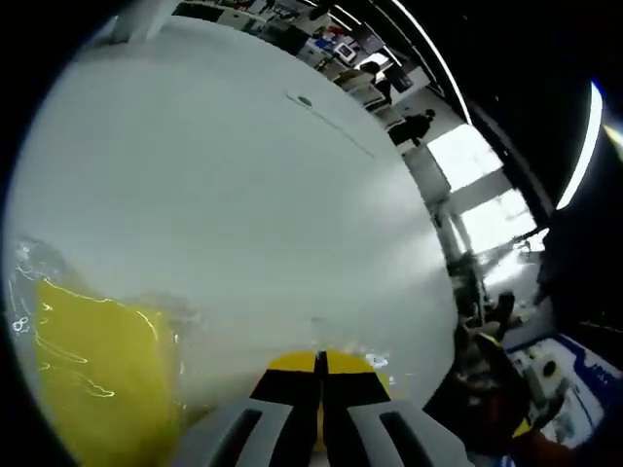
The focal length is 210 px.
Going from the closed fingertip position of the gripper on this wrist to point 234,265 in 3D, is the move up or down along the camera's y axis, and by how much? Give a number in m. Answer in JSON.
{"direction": "up", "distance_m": 0.043}

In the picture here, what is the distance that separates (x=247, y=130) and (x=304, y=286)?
0.180m

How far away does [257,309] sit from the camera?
13.2cm

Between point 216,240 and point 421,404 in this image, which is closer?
point 216,240

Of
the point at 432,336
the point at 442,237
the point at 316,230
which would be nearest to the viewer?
the point at 316,230

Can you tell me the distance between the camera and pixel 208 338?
0.332ft

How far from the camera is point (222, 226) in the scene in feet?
0.444

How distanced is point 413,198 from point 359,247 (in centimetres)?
50.4

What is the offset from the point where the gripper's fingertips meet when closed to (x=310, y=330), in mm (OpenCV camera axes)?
(-7, 11, 33)

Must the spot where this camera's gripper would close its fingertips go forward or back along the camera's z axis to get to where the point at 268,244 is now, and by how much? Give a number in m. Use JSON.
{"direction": "forward", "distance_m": 0.035}

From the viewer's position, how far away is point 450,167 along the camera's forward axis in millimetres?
4000

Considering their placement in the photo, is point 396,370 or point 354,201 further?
point 354,201

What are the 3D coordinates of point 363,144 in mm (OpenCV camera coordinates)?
(108, -284, 477)

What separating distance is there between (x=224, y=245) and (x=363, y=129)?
0.616m

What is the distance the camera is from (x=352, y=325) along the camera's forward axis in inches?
7.70

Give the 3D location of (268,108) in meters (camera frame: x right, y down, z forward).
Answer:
(-0.078, -0.211, 0.238)

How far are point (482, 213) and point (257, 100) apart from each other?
4900 millimetres

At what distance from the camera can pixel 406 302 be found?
12.01 inches

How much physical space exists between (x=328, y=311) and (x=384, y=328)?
10.0 cm

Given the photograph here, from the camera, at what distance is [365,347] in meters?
0.198

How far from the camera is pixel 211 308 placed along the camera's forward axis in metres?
0.110

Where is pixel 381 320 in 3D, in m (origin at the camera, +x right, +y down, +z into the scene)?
(0.072, 0.081, 0.235)

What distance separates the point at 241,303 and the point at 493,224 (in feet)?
16.188

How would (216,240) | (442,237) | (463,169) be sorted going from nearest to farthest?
(216,240) < (442,237) < (463,169)

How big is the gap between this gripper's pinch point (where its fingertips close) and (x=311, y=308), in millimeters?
44

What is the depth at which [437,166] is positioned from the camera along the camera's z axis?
125.2 cm

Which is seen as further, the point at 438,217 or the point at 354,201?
the point at 438,217
